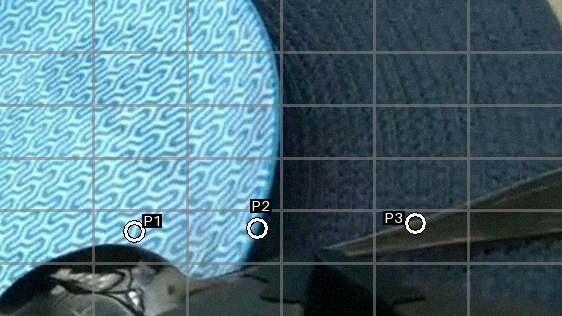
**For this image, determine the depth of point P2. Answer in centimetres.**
Approximately 14.8 centimeters.

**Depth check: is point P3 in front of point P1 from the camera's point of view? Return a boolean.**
True

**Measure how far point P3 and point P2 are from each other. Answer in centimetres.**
Approximately 5.1 centimeters.

